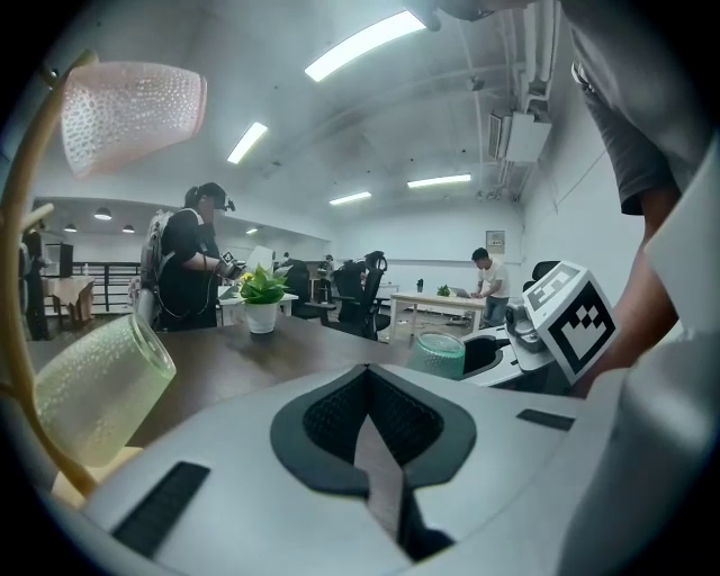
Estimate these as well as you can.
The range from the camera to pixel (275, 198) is 161 in.
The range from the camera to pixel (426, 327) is 131 in.
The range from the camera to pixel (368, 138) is 102 in.
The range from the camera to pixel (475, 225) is 151 in.
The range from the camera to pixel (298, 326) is 23 in.
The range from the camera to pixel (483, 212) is 146 in.
